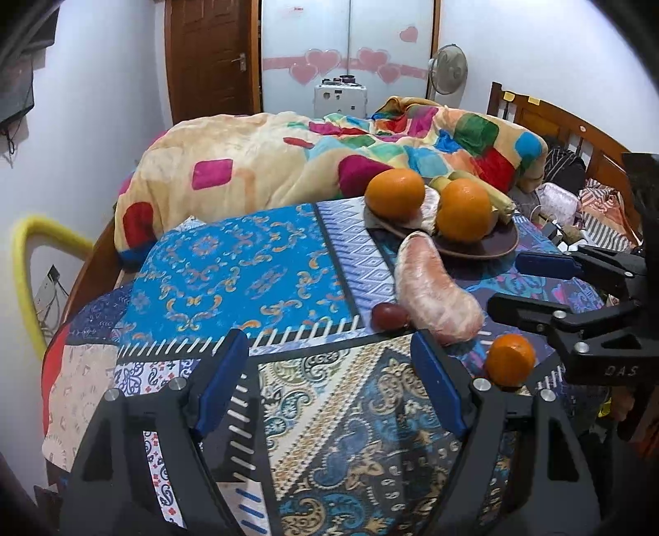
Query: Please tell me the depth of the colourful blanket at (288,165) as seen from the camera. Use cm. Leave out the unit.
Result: 49.8
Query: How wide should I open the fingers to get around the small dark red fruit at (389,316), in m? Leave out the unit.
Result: 0.027
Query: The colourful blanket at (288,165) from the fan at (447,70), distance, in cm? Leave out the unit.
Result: 163.5
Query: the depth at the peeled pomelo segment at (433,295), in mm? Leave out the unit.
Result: 168
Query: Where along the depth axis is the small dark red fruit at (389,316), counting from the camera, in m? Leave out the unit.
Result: 0.170
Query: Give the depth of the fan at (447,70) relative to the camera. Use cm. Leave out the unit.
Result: 123.1
